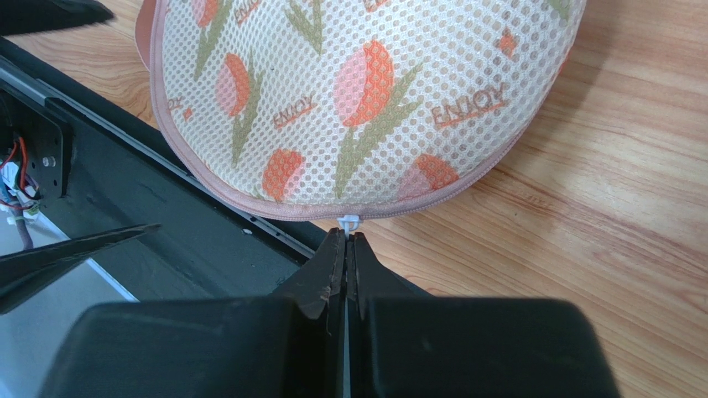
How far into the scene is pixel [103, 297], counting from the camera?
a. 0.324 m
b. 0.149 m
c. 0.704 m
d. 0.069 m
a
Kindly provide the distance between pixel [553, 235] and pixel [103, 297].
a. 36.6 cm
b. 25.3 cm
a
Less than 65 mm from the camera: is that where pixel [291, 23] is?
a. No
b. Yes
a
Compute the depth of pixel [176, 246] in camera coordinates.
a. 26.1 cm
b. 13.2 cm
a
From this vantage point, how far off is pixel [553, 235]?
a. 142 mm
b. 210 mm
a
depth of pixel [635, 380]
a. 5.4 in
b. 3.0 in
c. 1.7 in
a
